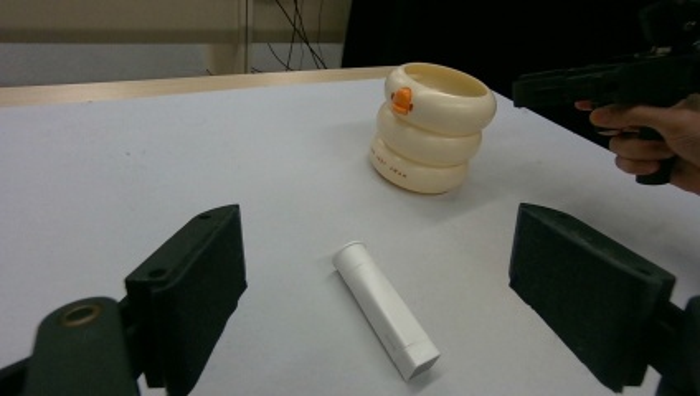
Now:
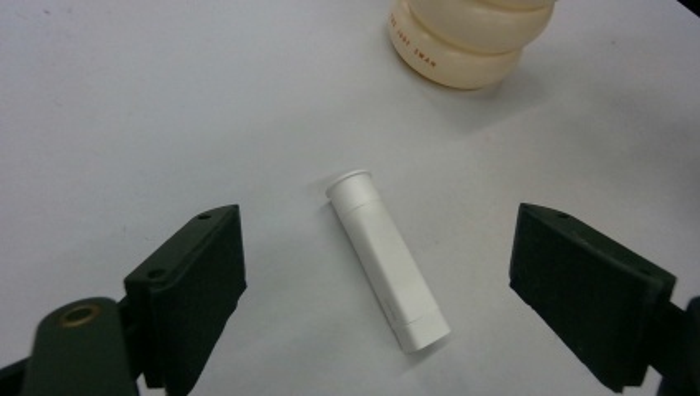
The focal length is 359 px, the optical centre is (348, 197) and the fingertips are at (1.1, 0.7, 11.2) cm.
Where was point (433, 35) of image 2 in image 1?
[403, 157]
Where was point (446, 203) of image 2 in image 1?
[427, 270]
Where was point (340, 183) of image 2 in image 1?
[343, 251]
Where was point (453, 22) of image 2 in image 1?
[415, 146]
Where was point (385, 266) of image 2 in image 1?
[382, 306]
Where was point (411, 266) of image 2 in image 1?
[403, 306]
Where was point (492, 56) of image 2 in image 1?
[448, 168]
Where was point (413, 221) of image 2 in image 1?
[402, 284]
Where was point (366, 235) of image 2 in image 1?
[365, 285]
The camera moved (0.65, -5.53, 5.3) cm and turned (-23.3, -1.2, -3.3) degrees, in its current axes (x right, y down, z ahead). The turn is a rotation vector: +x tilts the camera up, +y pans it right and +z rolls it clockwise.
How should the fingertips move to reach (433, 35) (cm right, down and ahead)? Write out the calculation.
Match in image 1: (403, 157)
Lens distortion: small
With the camera's turn undone = (403, 157) rotated by (23.3, 1.2, 3.3) degrees = (426, -4)
Disparity in y = -4 - 35 = -39 px
Pixels from centre = -4 - 197 = -201 px
Depth = (focal length * move down - pixels from centre * move ahead) / disparity = (359 * (-5.53) - (-201) * 5.3) / (-39) = (-1985.27 - (-1065.3)) / (-39) = -919.97 / (-39) = 23.6 cm
Right of the camera = (x - centre x) * depth / focal length = (433 - 348) * 23.6 / 359 = 5.6 cm
Down from the camera = (y - centre y) * depth / focal length = (35 - 197) * 23.6 / 359 = -10.6 cm
From the fingertips = (right, down, depth) - fingertips = (5.6, -10.6, 23.6) - (1.1, 0.7, 11.2) = (4.5, -11.3, 12.4) cm
Would closing now pinch that exact spot? no
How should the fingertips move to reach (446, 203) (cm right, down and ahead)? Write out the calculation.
Match in image 1: (427, 270)
Lens distortion: small
With the camera's turn undone = (427, 270) rotated by (23.3, 1.2, 3.3) degrees = (435, 127)
Disparity in y = 127 - 203 = -76 px
Pixels from centre = 127 - 197 = -70 px
Depth = (focal length * move down - pixels from centre * move ahead) / disparity = (359 * (-5.53) - (-70) * 5.3) / (-76) = (-1985.27 - (-371)) / (-76) = -1614.27 / (-76) = 21.2 cm
Right of the camera = (x - centre x) * depth / focal length = (446 - 348) * 21.2 / 359 = 5.8 cm
Down from the camera = (y - centre y) * depth / focal length = (203 - 197) * 21.2 / 359 = 0.4 cm
From the fingertips = (right, down, depth) - fingertips = (5.8, 0.4, 21.2) - (1.1, 0.7, 11.2) = (4.7, -0.3, 10.0) cm
Would closing now pinch that exact spot? no
